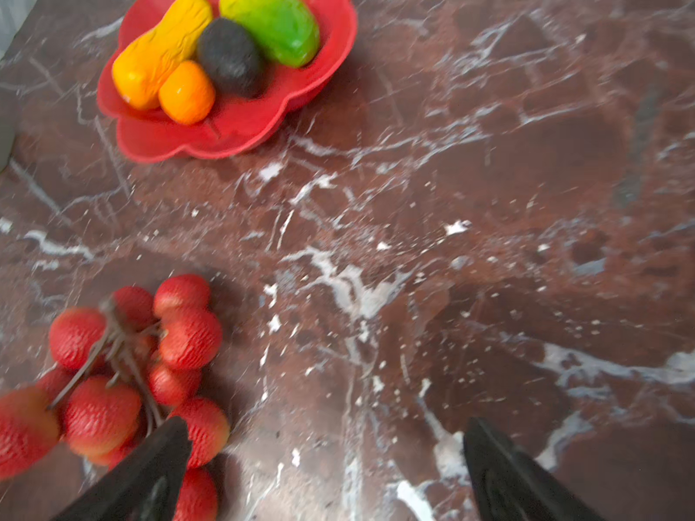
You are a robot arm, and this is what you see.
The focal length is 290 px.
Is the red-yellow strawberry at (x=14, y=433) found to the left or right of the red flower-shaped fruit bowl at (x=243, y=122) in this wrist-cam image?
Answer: left
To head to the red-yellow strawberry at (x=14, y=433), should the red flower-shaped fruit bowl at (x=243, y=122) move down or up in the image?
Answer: down
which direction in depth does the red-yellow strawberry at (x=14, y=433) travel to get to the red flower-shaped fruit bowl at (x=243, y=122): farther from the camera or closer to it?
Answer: farther
